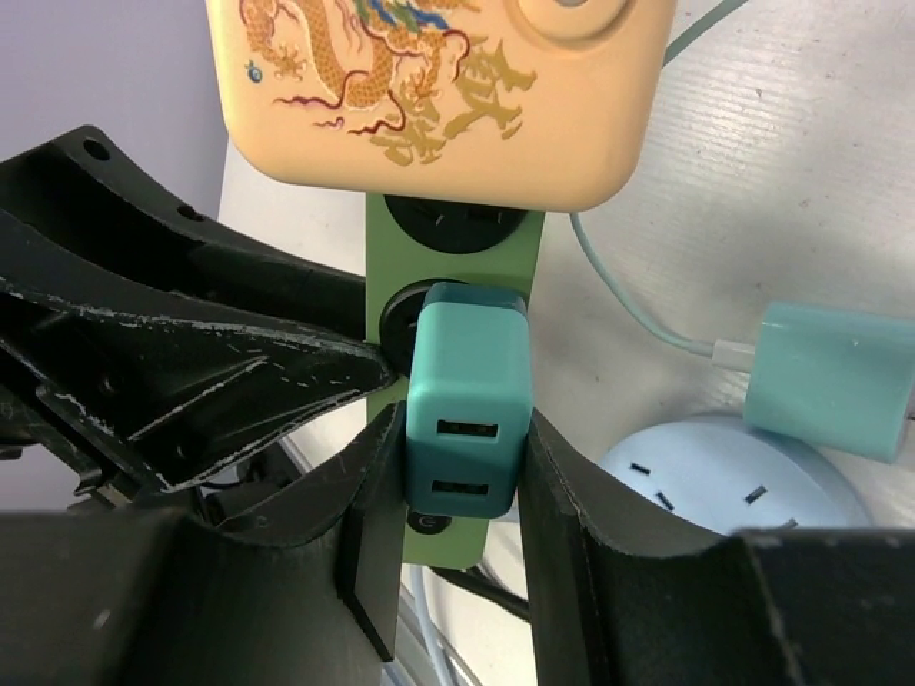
With a gradient filter shading the upper part of the frame, which of the teal USB plug or the beige adapter receives heavier shading? The beige adapter
Suppose the image is mirrored top-to-bottom; is the teal USB plug then positioned lower in it than the beige adapter? No
